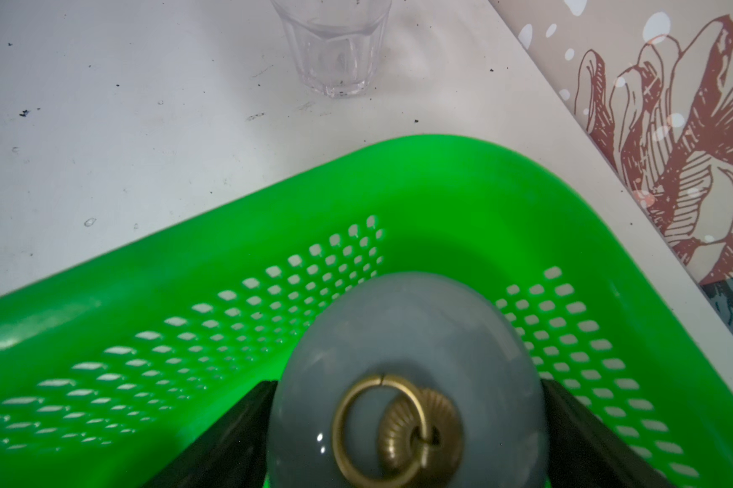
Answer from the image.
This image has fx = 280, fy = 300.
Q1. Give the distance from the end effector fingertips to the basket at (x=436, y=180). Give it in inches.
A1. about 2.7 inches

